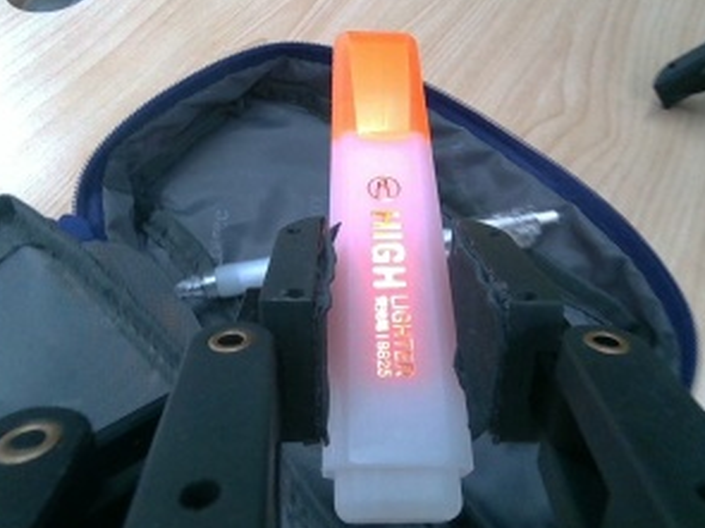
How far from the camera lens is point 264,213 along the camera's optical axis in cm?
21.6

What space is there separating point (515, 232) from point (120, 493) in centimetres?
16.4

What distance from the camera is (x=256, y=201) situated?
0.22 metres

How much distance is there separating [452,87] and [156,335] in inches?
7.63

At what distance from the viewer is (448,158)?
0.23 meters

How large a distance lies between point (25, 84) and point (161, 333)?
183 millimetres

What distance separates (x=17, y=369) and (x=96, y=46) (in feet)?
0.64

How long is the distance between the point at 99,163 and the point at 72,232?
0.03 meters

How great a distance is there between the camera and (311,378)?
78mm

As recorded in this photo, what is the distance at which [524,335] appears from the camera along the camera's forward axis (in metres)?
0.07

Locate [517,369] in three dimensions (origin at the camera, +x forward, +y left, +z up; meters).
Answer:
(0.077, -0.025, -0.016)

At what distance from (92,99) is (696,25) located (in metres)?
0.34

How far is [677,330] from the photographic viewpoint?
0.16 m

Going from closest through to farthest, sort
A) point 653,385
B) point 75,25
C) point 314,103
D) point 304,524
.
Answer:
point 653,385 < point 304,524 < point 314,103 < point 75,25

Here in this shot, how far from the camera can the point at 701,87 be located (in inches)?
9.97

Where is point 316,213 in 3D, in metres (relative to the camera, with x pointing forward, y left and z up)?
(0.216, 0.015, 0.021)

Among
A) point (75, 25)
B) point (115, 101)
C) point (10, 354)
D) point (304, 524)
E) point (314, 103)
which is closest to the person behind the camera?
point (304, 524)

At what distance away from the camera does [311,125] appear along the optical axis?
0.761 ft

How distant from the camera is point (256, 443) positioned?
0.06 metres

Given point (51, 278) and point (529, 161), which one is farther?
point (529, 161)

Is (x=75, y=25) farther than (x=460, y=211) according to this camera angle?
Yes

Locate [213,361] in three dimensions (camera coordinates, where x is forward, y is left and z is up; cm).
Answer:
(6.9, 1.8, -1.3)
